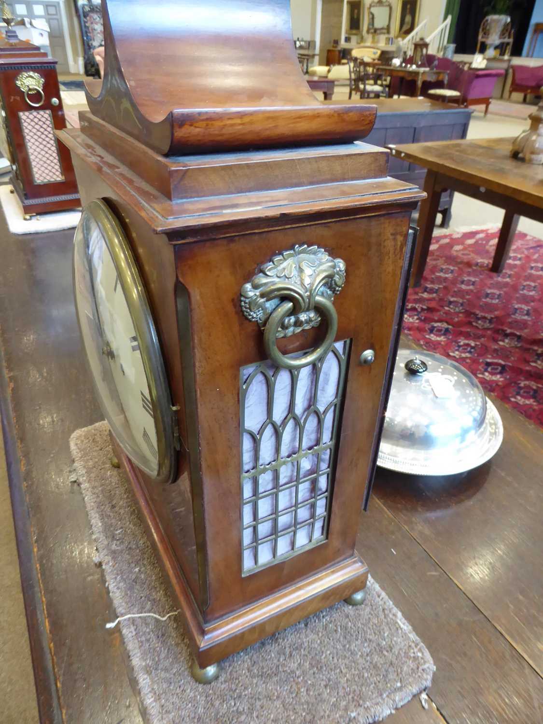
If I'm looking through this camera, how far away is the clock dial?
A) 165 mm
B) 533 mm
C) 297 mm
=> B) 533 mm
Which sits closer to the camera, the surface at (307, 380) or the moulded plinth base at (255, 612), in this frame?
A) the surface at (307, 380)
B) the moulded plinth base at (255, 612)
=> A) the surface at (307, 380)
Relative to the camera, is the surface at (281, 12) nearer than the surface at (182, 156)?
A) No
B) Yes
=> A) No
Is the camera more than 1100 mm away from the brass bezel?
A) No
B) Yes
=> A) No
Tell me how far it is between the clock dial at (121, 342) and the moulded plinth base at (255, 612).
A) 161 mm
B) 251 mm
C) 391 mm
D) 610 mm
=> B) 251 mm
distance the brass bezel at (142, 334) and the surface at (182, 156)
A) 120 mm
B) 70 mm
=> A) 120 mm
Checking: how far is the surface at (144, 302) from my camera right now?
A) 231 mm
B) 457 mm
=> B) 457 mm
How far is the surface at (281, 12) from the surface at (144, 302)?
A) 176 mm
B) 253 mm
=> B) 253 mm
